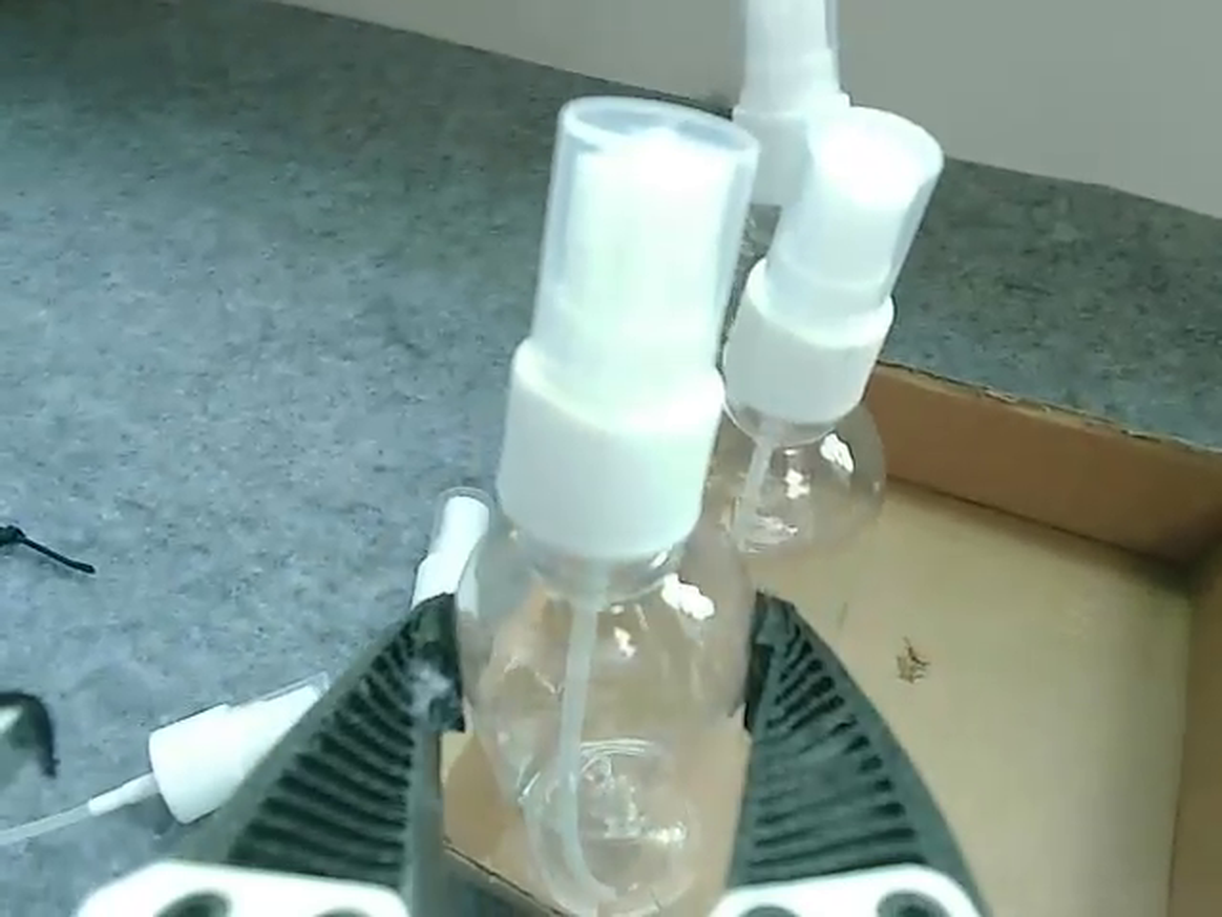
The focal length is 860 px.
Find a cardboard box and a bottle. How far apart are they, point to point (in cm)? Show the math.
Cardboard box: at (1045, 568), depth ≈ 23.5 cm
Bottle: at (799, 469), depth ≈ 14.4 cm
Gap in the image plane ≈ 8.9 cm
Depth gap = 23.5 - 14.4 = 9.1 cm
Straight-line distance = sqrt(gap in the image plane^2 + depth gap^2) = sqrt(8.9^2 + 9.1^2) = 12.7 cm
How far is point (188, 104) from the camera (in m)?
0.422
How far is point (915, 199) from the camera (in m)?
0.110
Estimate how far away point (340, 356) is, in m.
0.304
